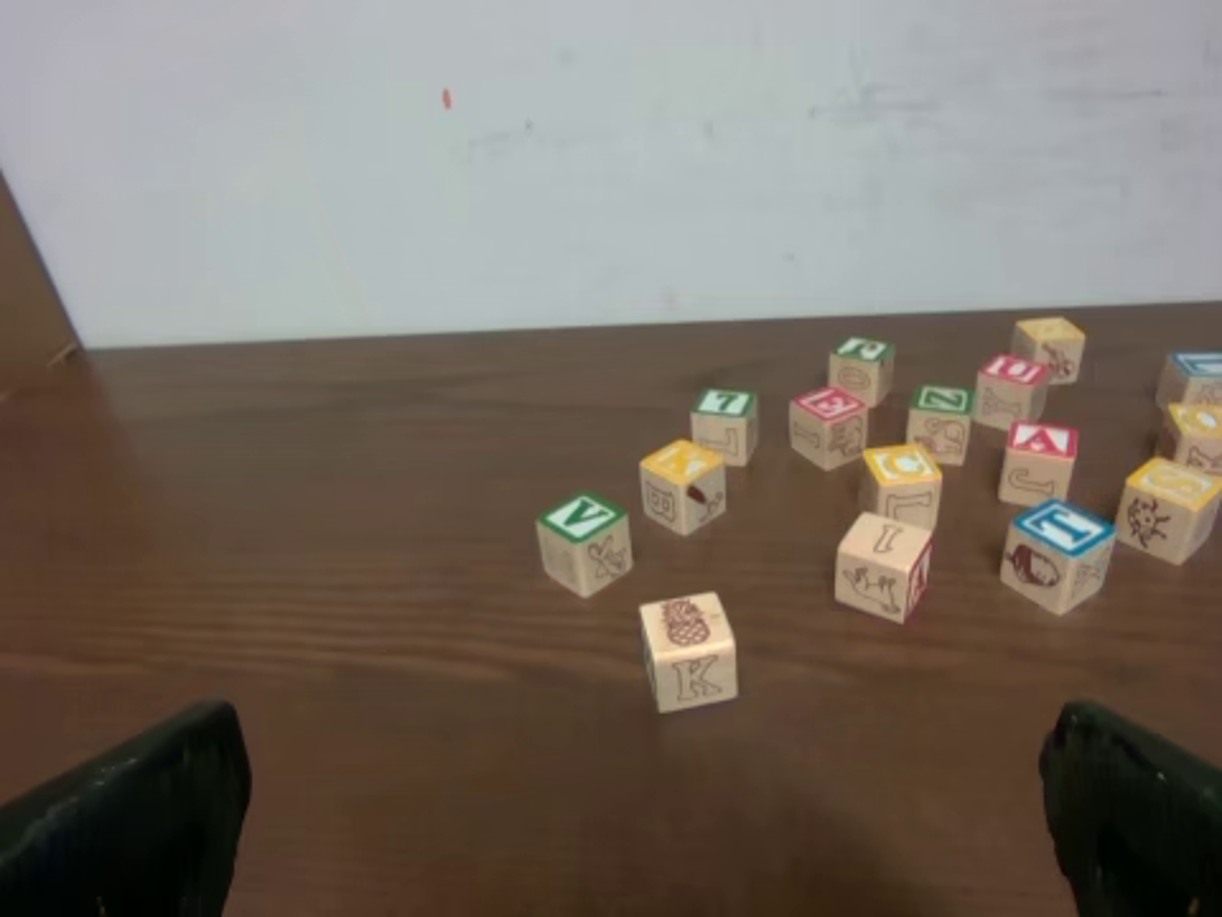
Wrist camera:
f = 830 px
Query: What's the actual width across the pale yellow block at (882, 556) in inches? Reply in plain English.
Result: The breadth of the pale yellow block at (882, 556) is about 1.4 inches.
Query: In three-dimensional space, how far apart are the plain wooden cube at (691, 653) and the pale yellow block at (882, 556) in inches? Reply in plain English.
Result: The plain wooden cube at (691, 653) and the pale yellow block at (882, 556) are 3.5 inches apart.
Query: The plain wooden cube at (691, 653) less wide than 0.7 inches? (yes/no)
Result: No
